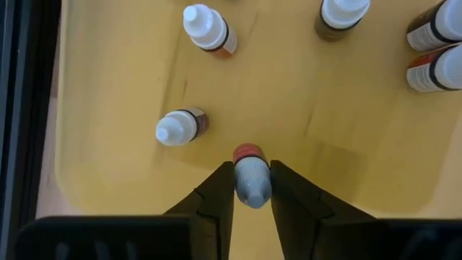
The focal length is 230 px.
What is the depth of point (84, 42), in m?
0.16
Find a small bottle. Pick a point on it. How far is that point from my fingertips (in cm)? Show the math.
Where the fingertips would meet: pixel (254, 173), depth ≈ 11.0 cm
Small bottle: pixel (211, 32), depth ≈ 10.2 cm
Forward = object depth - fingertip depth = 10.2 - 11.0 = -0.8 cm
Right of the fingertips ≈ -1.9 cm
Down from the fingertips ≈ -6.3 cm
Total distance = sqrt(forward^2 + right^2 + down^2) = sqrt((-0.8)^2 + (-1.9)^2 + (-6.3)^2) = 6.6 cm
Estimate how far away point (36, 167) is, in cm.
18.6
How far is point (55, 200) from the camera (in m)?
0.19
